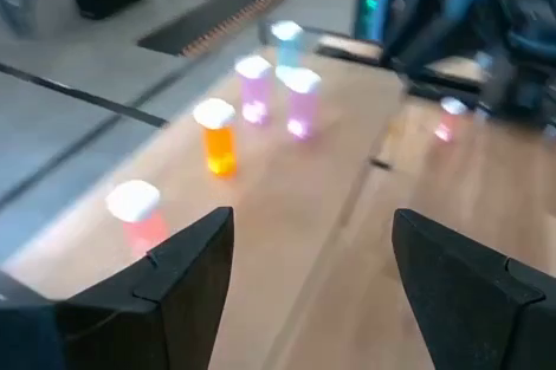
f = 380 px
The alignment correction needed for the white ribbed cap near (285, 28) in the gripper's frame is 0.01 m left and 0.05 m up.
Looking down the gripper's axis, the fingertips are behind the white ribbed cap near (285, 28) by 0.34 m.
